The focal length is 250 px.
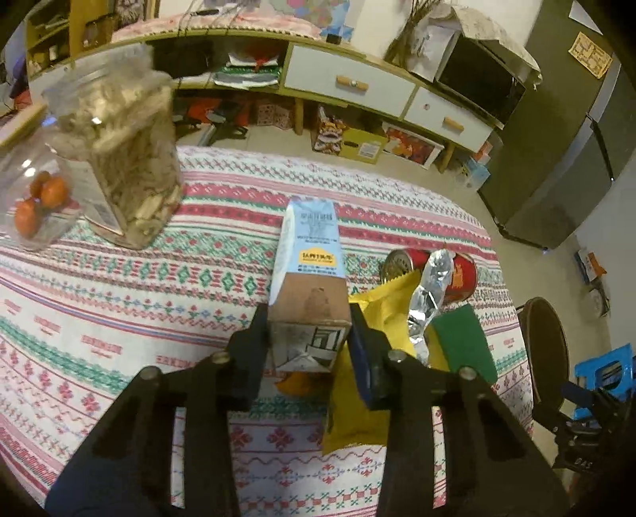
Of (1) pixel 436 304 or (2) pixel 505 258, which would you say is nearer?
(1) pixel 436 304

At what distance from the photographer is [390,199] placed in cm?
28.6

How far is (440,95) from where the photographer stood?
70.8 centimetres

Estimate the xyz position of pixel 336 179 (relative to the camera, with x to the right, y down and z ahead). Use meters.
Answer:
(0.034, -0.084, 0.282)

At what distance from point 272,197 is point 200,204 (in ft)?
0.230

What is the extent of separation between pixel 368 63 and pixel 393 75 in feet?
0.336

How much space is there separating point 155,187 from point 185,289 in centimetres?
8.5

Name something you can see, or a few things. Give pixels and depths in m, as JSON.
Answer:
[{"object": "yellow wrapper", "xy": [353, 417], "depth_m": 0.100}, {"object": "patterned tablecloth", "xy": [119, 303], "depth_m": 0.142}, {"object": "milk carton", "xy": [312, 258], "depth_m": 0.129}, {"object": "red can", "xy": [460, 275], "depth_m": 0.183}, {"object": "silver foil wrapper", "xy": [431, 293], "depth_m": 0.133}]

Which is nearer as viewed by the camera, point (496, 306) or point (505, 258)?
point (496, 306)

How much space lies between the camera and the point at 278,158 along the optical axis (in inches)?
10.94

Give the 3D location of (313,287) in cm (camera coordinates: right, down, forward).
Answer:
(0.3, 1.7, 11.3)

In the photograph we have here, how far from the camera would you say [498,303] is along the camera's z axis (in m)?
0.249

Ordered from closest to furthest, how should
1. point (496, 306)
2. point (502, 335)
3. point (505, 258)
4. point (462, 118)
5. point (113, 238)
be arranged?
point (113, 238) < point (502, 335) < point (496, 306) < point (462, 118) < point (505, 258)

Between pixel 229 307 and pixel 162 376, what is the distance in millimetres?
103

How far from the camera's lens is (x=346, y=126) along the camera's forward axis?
808 mm

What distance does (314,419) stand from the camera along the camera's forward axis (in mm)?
139

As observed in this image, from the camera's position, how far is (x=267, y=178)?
0.819 ft

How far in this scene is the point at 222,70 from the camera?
643 mm
